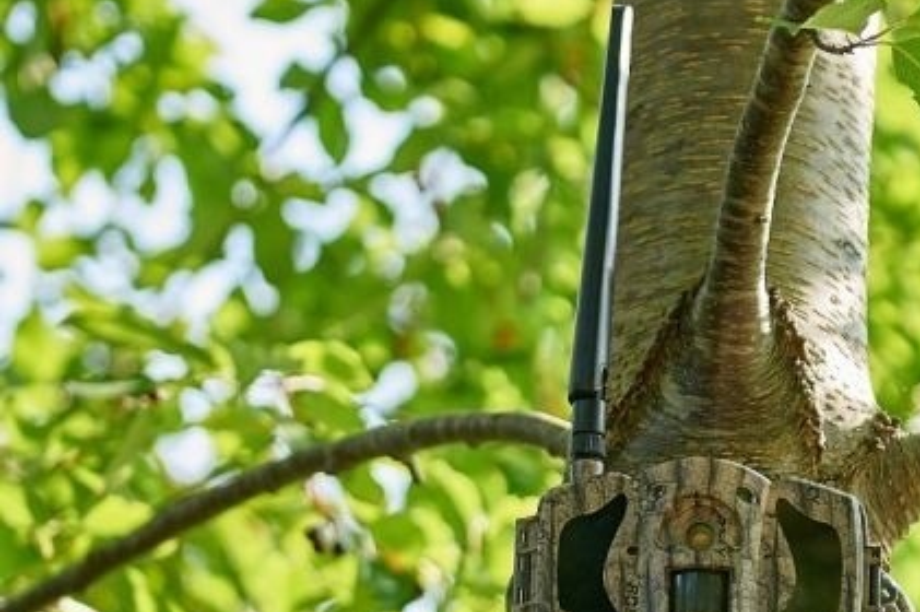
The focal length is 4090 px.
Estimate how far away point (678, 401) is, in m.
1.782
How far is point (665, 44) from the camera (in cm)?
191.0
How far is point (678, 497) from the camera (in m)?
1.716
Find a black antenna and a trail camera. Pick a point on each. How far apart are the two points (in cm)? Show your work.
Black antenna: pixel (599, 252), depth: about 182.4 cm
Trail camera: pixel (687, 545), depth: about 170.5 cm
Difference in the image plane: about 14.0 cm
Depth difference = 182.4 - 170.5 = 11.9 cm
Total distance = sqrt(difference in the image plane^2 + depth difference^2) = sqrt(14.0^2 + 11.9^2) = 18.4 cm
